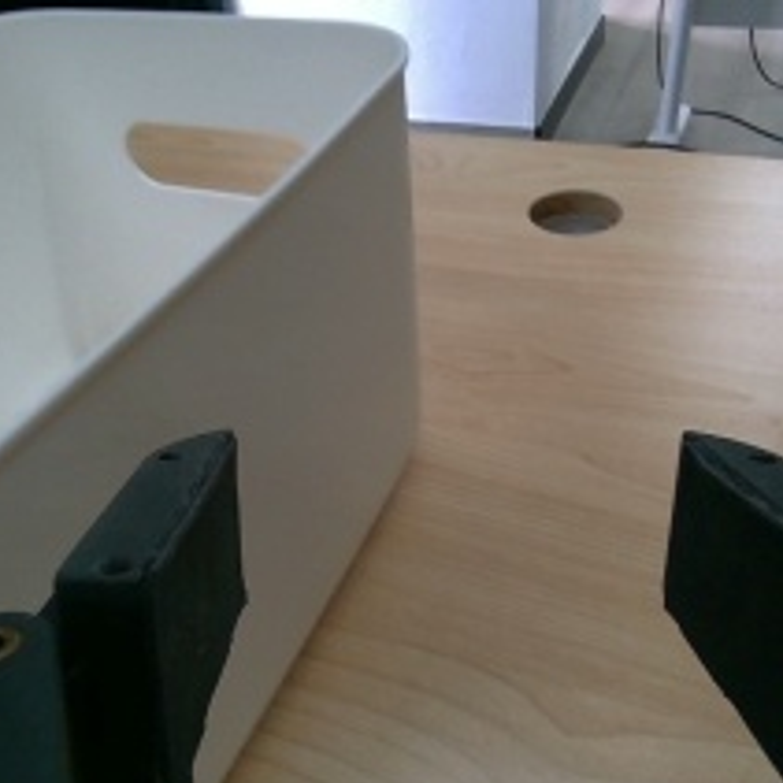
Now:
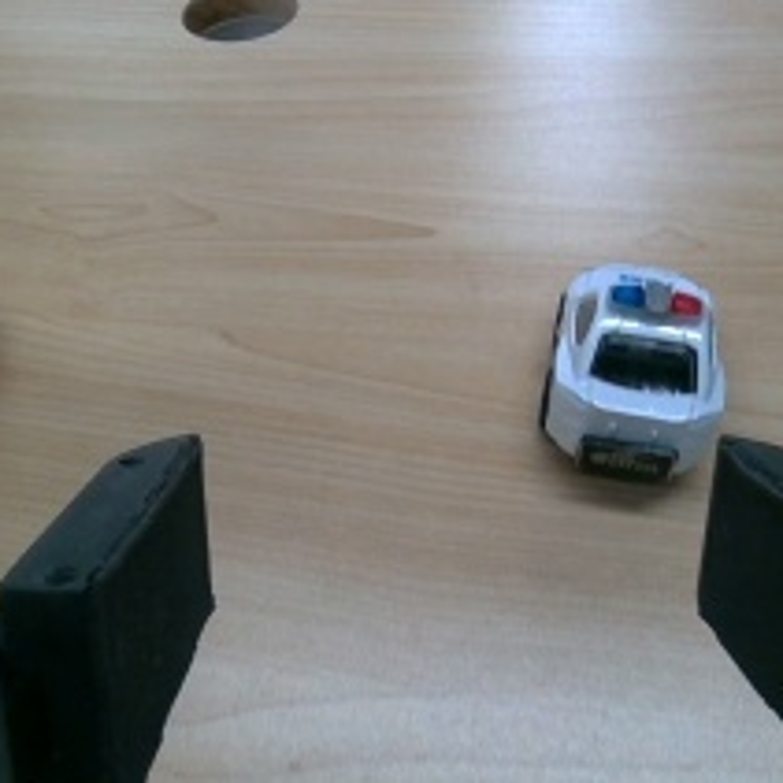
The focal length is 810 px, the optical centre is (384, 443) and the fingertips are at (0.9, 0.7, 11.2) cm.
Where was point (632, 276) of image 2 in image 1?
out of view
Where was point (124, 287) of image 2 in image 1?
[501, 412]
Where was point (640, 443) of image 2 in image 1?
out of view
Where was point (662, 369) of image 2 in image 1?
out of view
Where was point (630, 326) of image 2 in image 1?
out of view
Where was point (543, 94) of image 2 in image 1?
out of view
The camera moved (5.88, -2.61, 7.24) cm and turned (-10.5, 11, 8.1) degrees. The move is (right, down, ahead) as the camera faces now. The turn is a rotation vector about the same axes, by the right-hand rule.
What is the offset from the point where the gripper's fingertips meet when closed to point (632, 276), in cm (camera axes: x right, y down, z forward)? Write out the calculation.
In image 1: out of view, so can't triangulate
Estimated depth: about 21.6 cm
Right of the camera = (x - centre x) * depth / focal length = (632 - 384) * 21.6 / 810 = 6.6 cm
Down from the camera = (y - centre y) * depth / focal length = (276 - 443) * 21.6 / 810 = -4.5 cm
Offset = (right, down, depth) - fingertips = (6.6, -4.5, 21.6) - (0.9, 0.7, 11.2) = (5.7, -5.2, 10.4) cm
Between the fingers? no
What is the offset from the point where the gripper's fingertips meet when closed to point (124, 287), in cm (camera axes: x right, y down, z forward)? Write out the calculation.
In image 1: (501, 412)
Lens distortion: small
Corrected for the turn = (501, 412) rotated by (10.5, -11, -8.1) degrees = (329, 256)
Shift in x = 329 - 124 = 205 px
Pixels from centre = 329 - 384 = -55 px
Depth = (focal length * move right - pixels from centre * move ahead) / shift = (810 * 5.88 - (-55) * 7.24) / 205 = (4762.8 - (-398.2)) / 205 = 5161 / 205 = 25.2 cm
Right of the camera = (x - centre x) * depth / focal length = (124 - 384) * 25.2 / 810 = -8.1 cm
Down from the camera = (y - centre y) * depth / focal length = (287 - 443) * 25.2 / 810 = -4.9 cm
Offset = (right, down, depth) - fingertips = (-8.1, -4.9, 25.2) - (0.9, 0.7, 11.2) = (-9.0, -5.6, 14.0) cm
Between the fingers? no
